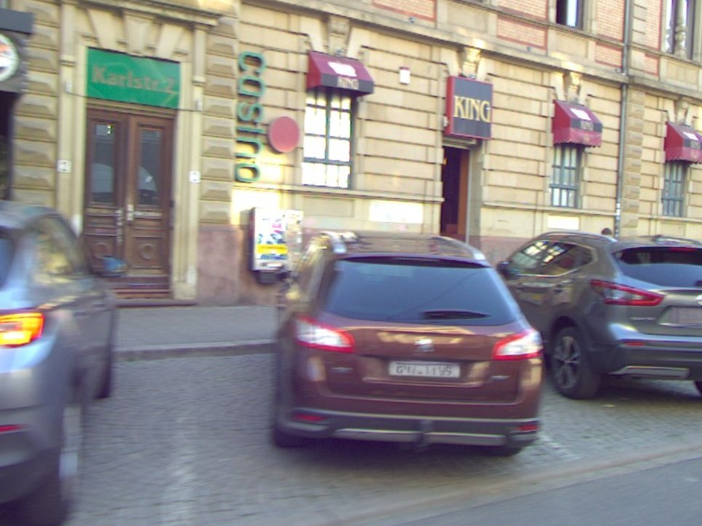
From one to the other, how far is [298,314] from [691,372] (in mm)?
4141

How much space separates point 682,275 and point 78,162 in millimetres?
8113

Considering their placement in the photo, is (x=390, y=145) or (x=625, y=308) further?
(x=390, y=145)

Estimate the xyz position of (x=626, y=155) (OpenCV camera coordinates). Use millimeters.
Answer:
(6723, -2546, 18187)

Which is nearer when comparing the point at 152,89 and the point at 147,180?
the point at 152,89

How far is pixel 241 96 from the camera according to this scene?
1204cm

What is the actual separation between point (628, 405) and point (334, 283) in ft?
12.7

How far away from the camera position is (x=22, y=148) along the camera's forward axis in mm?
9802

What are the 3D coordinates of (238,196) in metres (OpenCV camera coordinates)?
(-1.94, -1.10, 12.18)

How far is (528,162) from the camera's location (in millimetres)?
16429

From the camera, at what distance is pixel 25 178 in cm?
991

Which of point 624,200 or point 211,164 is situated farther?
point 624,200

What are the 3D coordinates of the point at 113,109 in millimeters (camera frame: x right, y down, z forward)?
(-3675, -2272, 10806)

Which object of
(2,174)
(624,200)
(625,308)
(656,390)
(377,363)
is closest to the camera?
(377,363)

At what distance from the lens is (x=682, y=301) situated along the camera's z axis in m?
6.81

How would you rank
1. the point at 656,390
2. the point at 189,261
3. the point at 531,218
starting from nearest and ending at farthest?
the point at 656,390
the point at 189,261
the point at 531,218

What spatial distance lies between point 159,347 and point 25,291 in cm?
482

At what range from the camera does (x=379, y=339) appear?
14.2ft

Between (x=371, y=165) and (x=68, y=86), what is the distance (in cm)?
583

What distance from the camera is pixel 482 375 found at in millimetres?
4327

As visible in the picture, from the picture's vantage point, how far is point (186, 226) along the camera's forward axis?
1138 cm

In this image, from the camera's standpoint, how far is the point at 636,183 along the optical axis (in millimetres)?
18779

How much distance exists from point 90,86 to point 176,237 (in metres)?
2.57
